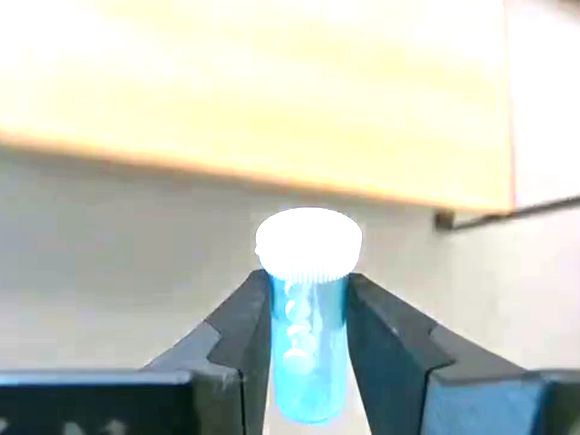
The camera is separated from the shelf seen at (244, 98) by 158 mm.
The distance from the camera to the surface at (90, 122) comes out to 136 mm.
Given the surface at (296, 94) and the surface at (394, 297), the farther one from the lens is the surface at (296, 94).
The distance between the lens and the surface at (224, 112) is 155 mm.
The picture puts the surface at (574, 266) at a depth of 257 mm.
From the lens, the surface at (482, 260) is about 235 mm away.
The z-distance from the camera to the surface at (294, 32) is 169 mm.
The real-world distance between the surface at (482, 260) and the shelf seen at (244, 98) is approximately 169 mm.
